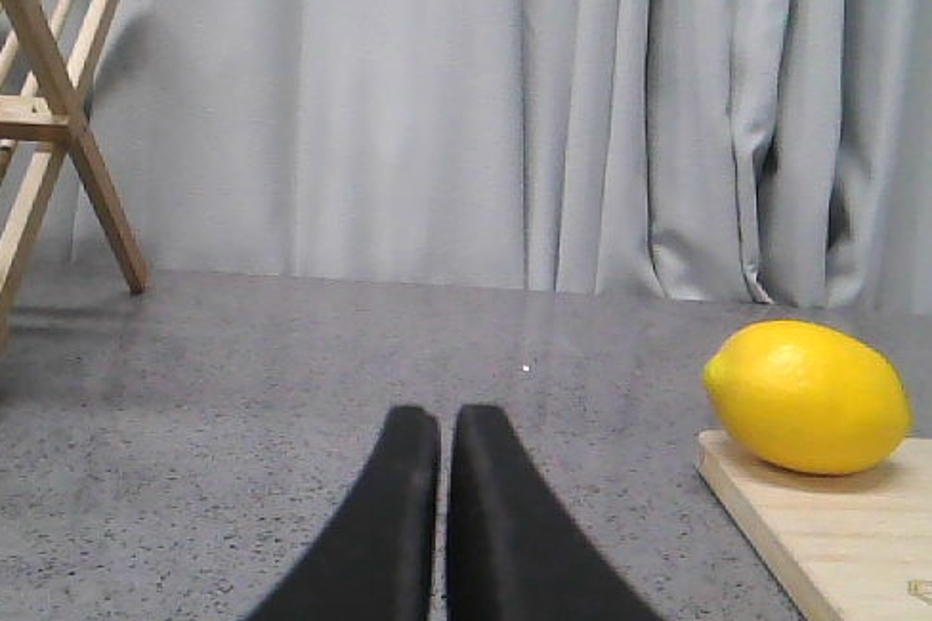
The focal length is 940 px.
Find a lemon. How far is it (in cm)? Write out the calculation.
Position in the image: (814, 400)
Endpoints: (774, 464), (839, 332)
Apparent size = sqrt((839 - 774)^2 + (464 - 332)^2) = 147 px
Real size: about 6.3 cm
Depth = focal length * real size / apparent size = 940 * 6.3 / 147 = 40.3 cm
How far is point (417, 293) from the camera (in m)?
0.758
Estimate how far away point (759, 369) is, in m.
0.399
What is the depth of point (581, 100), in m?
0.762
